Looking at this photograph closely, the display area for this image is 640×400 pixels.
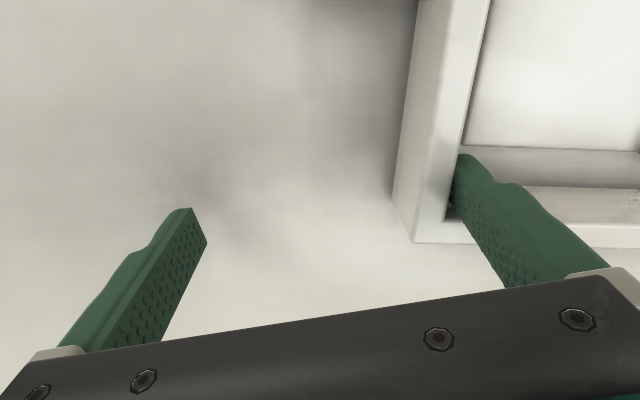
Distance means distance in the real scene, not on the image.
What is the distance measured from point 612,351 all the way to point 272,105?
14.1 centimetres

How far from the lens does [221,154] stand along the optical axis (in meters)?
0.167

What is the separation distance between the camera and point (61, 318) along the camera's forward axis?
0.205 metres

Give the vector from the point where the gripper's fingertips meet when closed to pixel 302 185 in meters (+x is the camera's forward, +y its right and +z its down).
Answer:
(0.022, -0.008, -0.008)

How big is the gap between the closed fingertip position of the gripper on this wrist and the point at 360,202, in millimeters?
34

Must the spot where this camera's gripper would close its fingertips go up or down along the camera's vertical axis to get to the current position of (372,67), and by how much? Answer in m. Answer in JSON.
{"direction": "up", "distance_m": 0.058}

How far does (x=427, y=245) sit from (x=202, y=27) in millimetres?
149

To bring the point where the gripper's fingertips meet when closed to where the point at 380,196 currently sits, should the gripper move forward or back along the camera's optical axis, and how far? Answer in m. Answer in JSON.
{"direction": "forward", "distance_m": 0.026}

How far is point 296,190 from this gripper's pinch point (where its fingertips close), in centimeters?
2.6

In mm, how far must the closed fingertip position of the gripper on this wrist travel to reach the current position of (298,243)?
43

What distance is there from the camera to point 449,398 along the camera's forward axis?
0.158 ft

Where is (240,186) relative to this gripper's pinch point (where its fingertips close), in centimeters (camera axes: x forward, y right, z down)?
(2.2, -3.8, -0.8)

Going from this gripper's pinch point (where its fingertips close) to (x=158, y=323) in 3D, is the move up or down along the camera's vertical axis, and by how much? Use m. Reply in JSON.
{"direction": "down", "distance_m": 0.039}

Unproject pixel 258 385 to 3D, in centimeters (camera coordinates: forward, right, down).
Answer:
(5.6, -1.0, 2.9)

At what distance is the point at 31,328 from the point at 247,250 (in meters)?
0.139

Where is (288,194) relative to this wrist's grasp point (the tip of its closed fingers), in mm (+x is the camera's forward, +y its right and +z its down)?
(24, -15, -4)

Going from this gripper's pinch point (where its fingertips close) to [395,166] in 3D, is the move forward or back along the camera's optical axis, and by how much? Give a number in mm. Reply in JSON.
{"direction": "forward", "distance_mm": 19}

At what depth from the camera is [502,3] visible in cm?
14.3

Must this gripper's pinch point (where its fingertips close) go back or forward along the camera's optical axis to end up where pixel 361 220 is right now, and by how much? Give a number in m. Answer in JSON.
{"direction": "forward", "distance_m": 0.031}

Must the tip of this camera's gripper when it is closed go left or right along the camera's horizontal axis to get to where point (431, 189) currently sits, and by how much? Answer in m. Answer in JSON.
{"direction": "right", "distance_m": 0.042}
